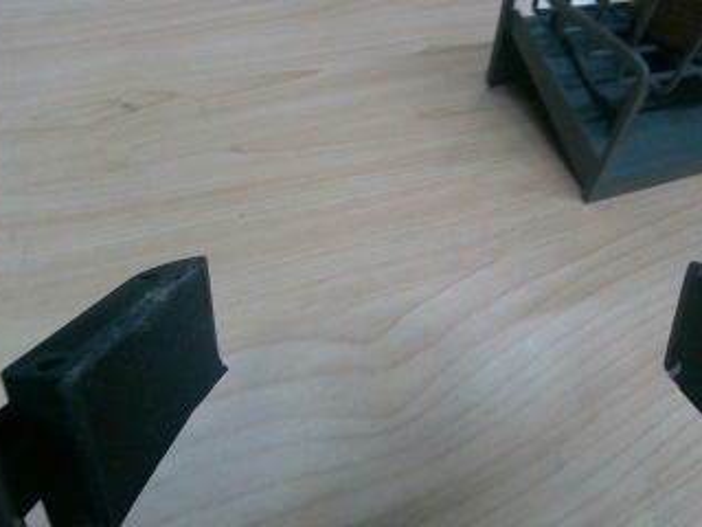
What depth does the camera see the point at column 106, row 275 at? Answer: About 17.1 cm.
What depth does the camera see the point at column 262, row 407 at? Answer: About 14.2 cm.
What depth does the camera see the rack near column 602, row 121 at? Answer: About 19.0 cm.
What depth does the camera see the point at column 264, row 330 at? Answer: About 15.8 cm.
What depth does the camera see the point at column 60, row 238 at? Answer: About 18.0 cm.
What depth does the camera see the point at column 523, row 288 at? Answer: About 16.7 cm.
